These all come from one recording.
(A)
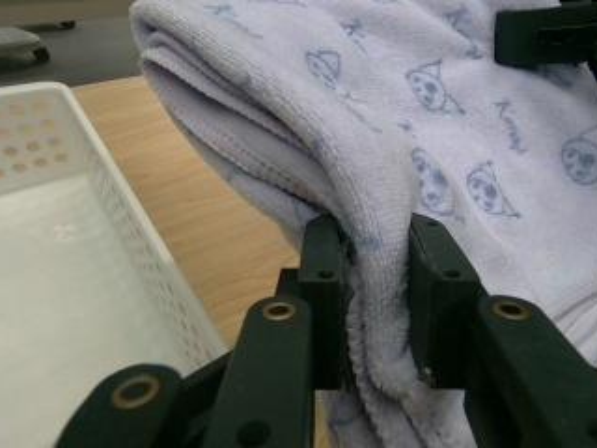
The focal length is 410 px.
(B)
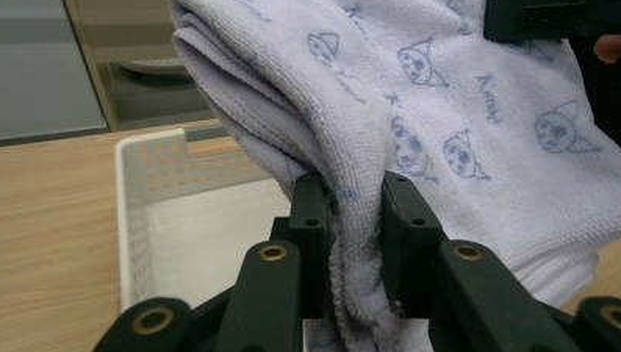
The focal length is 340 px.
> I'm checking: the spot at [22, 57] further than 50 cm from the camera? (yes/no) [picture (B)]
Yes
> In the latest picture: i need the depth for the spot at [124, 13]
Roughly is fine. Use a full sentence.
The z-distance from the camera to the spot at [124, 13] is 118 cm.
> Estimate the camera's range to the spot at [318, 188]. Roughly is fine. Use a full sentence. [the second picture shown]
The estimated depth of the spot at [318, 188] from the camera is 10 cm.
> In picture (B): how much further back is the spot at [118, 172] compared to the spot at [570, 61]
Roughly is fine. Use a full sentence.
Along the depth axis, the spot at [118, 172] lies beyond the spot at [570, 61] by 13 cm.
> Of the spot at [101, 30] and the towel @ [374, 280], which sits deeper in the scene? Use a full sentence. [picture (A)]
Of the spot at [101, 30] and the towel @ [374, 280], the one sitting further away is the spot at [101, 30].
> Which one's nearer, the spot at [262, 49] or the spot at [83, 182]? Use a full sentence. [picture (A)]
The spot at [262, 49] and the spot at [83, 182] differ in depth, and the closer of them is the spot at [262, 49].
